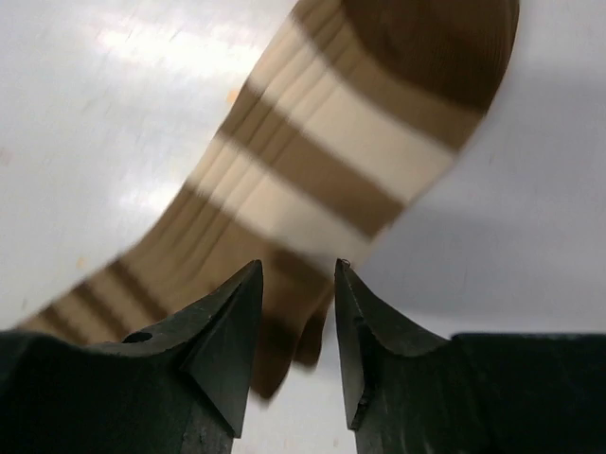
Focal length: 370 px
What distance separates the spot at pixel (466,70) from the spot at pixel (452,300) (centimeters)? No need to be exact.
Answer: 9 centimeters.
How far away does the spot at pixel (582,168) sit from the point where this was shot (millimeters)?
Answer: 139 millimeters.
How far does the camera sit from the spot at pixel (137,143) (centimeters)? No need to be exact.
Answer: 15 centimeters.
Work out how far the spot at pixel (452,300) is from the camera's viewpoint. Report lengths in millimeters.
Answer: 162 millimeters.
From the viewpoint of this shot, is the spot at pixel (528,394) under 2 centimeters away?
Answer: No.
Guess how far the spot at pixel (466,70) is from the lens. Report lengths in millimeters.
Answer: 126 millimeters.
